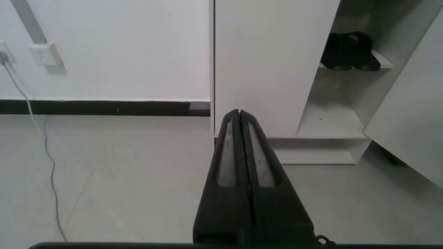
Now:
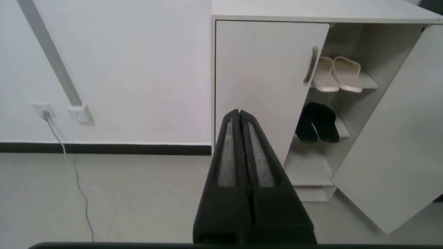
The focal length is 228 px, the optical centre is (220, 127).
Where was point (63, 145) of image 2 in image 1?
[29, 102]
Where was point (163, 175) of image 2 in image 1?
[151, 136]
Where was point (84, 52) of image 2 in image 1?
out of view
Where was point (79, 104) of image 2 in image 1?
[44, 42]
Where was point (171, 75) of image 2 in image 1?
out of view
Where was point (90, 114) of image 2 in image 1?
[59, 58]
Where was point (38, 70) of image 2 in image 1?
out of view
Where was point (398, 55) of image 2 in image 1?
out of view
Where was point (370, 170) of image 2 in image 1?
[427, 102]
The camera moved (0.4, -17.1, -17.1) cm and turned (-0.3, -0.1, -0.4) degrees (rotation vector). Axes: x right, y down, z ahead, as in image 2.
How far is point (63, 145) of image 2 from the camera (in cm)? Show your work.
Same point in image 1: (29, 102)
Lens distortion: small
Without the rotation = (29, 102) rotated by (0.3, 0.1, 0.4) degrees = (30, 99)
Disparity in y = 99 − 145 = -46 px
Pixels from centre = 99 − 127 = -28 px
Depth = (focal length × move down − pixels from centre × move ahead) ÷ disparity = (228 × (-17.1) − (-28) × (-17.1)) ÷ (-46) = (-3898.8 − 478.8) ÷ (-46) = -4377.6 ÷ (-46) = 95.2 cm
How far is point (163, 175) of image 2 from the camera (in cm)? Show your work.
Same point in image 1: (151, 136)
Lens distortion: small
Without the rotation = (151, 136) rotated by (0.3, 0.1, 0.4) degrees = (151, 134)
Disparity in y = 134 − 175 = -41 px
Pixels from centre = 134 − 127 = 7 px
Depth = (focal length × move down − pixels from centre × move ahead) ÷ disparity = (228 × (-17.1) − 7 × (-17.1)) ÷ (-41) = (-3898.8 − (-119.7)) ÷ (-41) = -3779.1 ÷ (-41) = 92.2 cm
